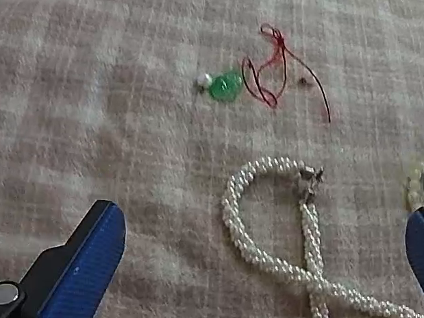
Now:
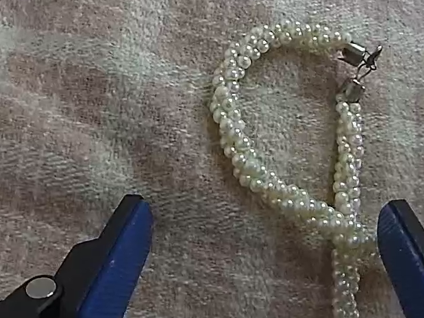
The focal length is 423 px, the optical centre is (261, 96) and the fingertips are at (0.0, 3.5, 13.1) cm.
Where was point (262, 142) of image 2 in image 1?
[256, 235]
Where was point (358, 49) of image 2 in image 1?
[310, 170]
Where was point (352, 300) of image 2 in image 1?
out of view
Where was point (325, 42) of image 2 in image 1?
[288, 169]
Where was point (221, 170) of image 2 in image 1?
[233, 254]
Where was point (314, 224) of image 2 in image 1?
[294, 280]
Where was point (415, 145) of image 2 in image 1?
[356, 224]
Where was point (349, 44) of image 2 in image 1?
[304, 168]
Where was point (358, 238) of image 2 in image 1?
[322, 286]
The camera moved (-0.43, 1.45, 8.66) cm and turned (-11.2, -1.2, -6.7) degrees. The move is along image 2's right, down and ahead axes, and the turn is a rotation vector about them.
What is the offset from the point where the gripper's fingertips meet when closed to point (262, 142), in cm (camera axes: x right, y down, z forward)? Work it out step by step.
Match in image 1: (256, 235)
Lens distortion: small
With the camera's turn undone = (256, 235) rotated by (11.2, 1.2, 6.7) degrees = (254, 147)
Disparity in x = 254 - 262 = -8 px, too small to triangulate
Depth by eye ≈ 13.1 cm
Right of the camera = (x - centre x) * depth / focal length = (262 - 261) * 13.1 / 423 = 0.0 cm
Down from the camera = (y - centre y) * depth / focal length = (142 - 96) * 13.1 / 423 = 1.4 cm
From the fingertips = (right, down, depth) - fingertips = (0.0, 1.4, 13.1) - (0.0, 3.5, 13.1) = (0.0, -2.1, 0.0) cm
If I closed now, would that point be between the fingertips? no
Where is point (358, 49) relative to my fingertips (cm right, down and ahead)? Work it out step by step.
Match in image 1: (310, 170)
Lens distortion: small
With the camera's turn undone = (310, 170) rotated by (11.2, 1.2, 6.7) degrees = (314, 92)
Disparity in x = 314 - 358 = -44 px
Pixels from centre = 314 - 261 = 53 px
Depth = (focal length * move right - pixels from centre * move ahead) / disparity = (423 * (-0.43) - 53 * 8.66) / (-44) = (-181.89 - 458.98) / (-44) = -640.87 / (-44) = 14.6 cm
Right of the camera = (x - centre x) * depth / focal length = (358 - 261) * 14.6 / 423 = 3.3 cm
Down from the camera = (y - centre y) * depth / focal length = (49 - 96) * 14.6 / 423 = -1.6 cm
From the fingertips = (right, down, depth) - fingertips = (3.3, -1.6, 14.6) - (0.0, 3.5, 13.1) = (3.3, -5.1, 1.5) cm
If I closed now, would that point be between the fingertips? no
